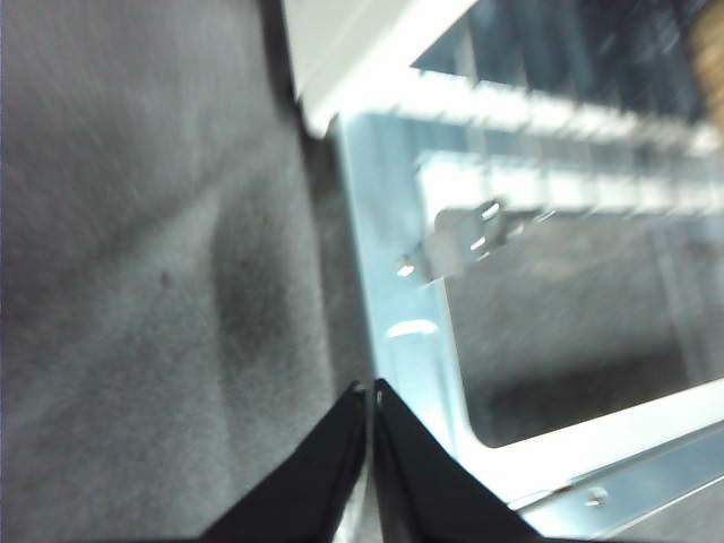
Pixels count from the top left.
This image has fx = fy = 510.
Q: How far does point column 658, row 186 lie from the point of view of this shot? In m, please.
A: 0.329 m
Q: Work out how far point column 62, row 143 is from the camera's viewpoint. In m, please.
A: 0.165 m
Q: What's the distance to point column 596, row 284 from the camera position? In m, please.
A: 0.280 m
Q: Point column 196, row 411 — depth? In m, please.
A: 0.167 m
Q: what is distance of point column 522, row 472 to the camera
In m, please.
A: 0.178 m
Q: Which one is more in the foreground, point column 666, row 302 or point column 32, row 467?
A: point column 32, row 467
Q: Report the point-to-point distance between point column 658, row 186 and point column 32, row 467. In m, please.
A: 0.352 m
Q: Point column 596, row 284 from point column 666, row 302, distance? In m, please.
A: 0.061 m
